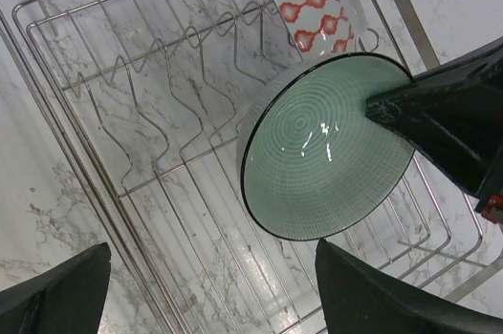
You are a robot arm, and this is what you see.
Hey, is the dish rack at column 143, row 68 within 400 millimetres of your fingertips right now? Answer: Yes.
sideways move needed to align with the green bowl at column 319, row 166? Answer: 70 millimetres to the right.
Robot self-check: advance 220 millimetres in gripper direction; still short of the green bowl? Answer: No.
